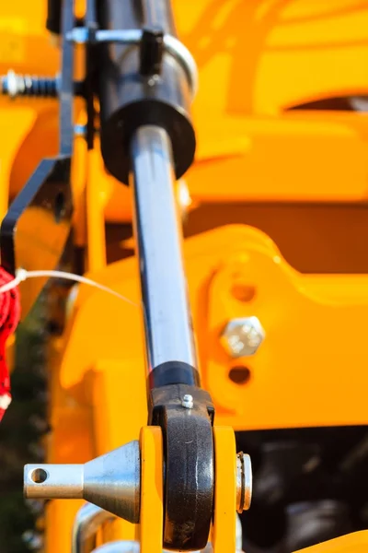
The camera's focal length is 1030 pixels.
Q: Grasp planning: width of the chrome piston rod at 160,252? Report lengths in m. Answer in JSON.
A: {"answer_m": 0.025}
Q: Give an estimate of the distance between the hex nut at 243,336 and the chrome piston rod at 160,252. Report lengths in m. Answer in JSON.
A: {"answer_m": 0.134}
Q: How wide is the hex nut at 243,336, so I know how far to open the claw? Report lengths in m. Answer in JSON.
A: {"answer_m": 0.029}
Q: What is the length of the chrome metal fitting at 136,40 at its widest or tallest, whichever is longer? Report lengths in m. Answer in JSON.
A: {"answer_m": 0.093}
